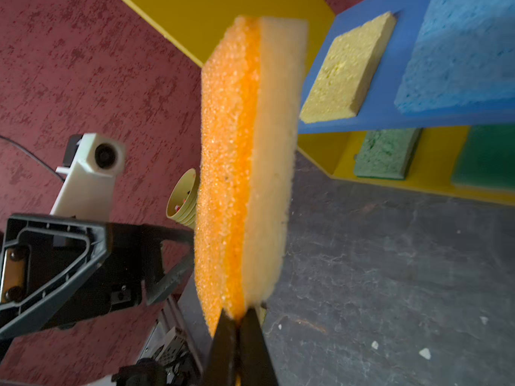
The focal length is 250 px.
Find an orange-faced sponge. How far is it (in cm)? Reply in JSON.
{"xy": [254, 70], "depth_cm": 6.9}
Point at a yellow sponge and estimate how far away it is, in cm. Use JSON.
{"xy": [341, 84], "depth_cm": 28.3}
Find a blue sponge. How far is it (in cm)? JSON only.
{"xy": [487, 14], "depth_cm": 18.6}
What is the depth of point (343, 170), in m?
0.422
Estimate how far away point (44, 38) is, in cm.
54.4
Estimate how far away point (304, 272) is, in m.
0.402
